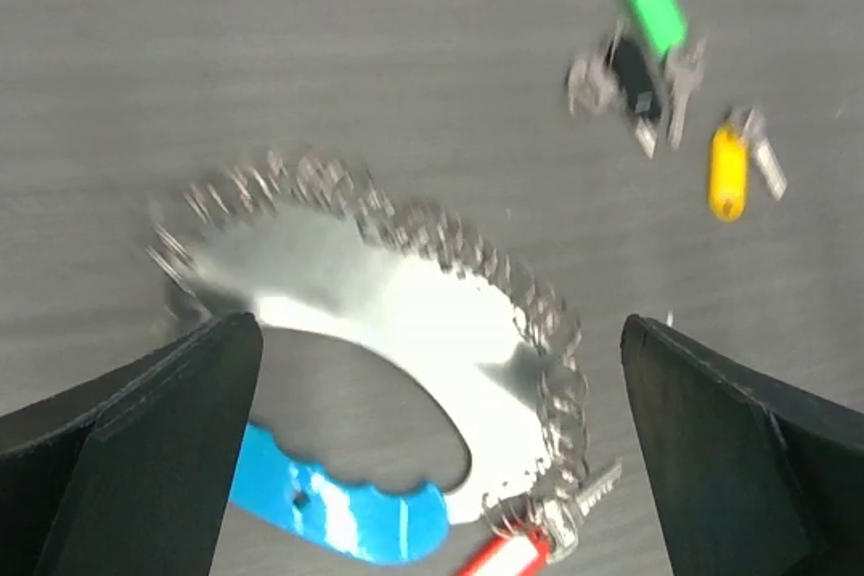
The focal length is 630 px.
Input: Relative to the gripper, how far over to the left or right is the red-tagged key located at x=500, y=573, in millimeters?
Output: About 22 millimeters right.
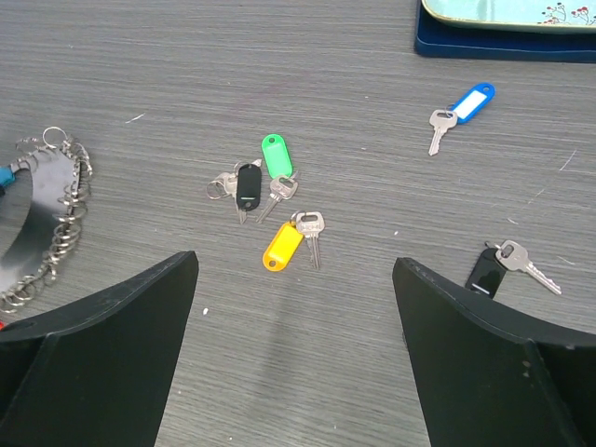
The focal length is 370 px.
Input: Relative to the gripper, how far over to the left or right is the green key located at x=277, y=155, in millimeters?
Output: About 19 millimeters left.
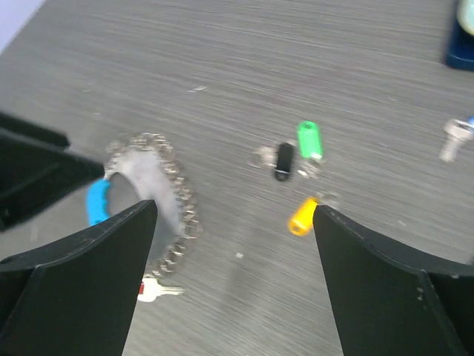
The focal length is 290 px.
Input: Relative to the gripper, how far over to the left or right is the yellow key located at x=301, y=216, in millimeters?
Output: About 71 millimeters right.
